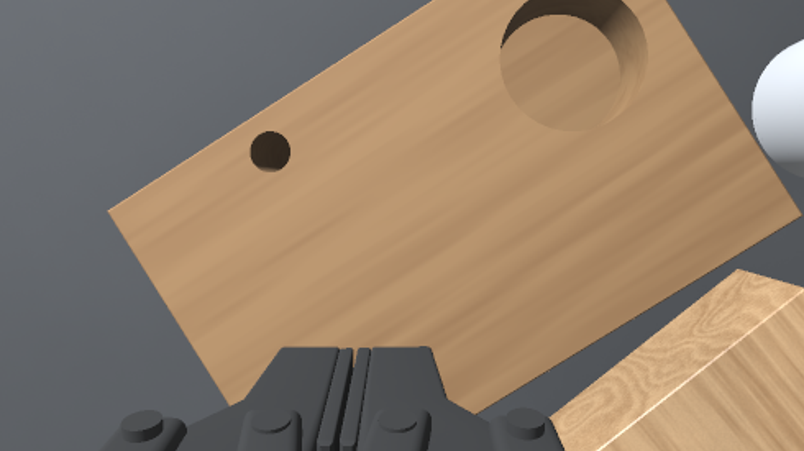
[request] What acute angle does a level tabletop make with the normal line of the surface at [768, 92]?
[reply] 2 degrees.
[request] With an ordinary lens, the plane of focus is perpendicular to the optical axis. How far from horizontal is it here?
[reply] 6 degrees.
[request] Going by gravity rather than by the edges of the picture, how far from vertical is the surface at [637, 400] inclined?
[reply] 0 degrees.
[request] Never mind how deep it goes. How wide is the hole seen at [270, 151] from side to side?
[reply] 1.2 cm.
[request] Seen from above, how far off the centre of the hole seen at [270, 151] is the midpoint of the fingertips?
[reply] 6.0 cm.
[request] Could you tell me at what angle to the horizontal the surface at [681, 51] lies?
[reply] 0 degrees.
